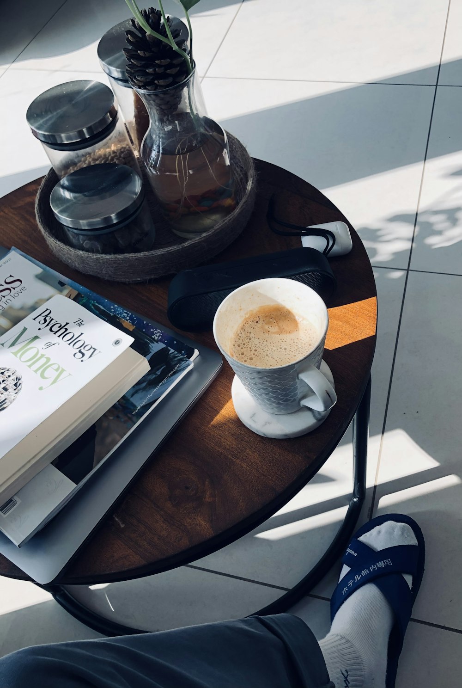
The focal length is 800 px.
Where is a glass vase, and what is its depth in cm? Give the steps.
Position in the image: (186, 158)
Opposite edges: (170, 87), (203, 231)
Span in the image = sqrt((203 - 170)^2 + (231 - 87)^2) = 148 px
True span ≈ 16.2 cm
Depth = focal length * true span / span in the image = 800 * 16.2 / 148 = 87.6 cm
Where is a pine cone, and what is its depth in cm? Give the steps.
Position in the image: (155, 60)
Opposite edges: (143, 9), (167, 113)
Span in the image = sqrt((167 - 143)^2 + (113 - 9)^2) = 107 px
True span ≈ 10.7 cm
Depth = focal length * true span / span in the image = 800 * 10.7 / 107 = 80.0 cm
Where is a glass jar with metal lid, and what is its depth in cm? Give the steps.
Position in the image: (121, 78)
Opposite edges: (125, 19), (137, 149)
Span in the image = sqrt((137 - 125)^2 + (149 - 19)^2) = 131 px
True span ≈ 15.5 cm
Depth = focal length * true span / span in the image = 800 * 15.5 / 131 = 94.7 cm
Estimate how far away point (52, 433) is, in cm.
77.2
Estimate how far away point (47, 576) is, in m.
0.732
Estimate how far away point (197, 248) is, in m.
0.890
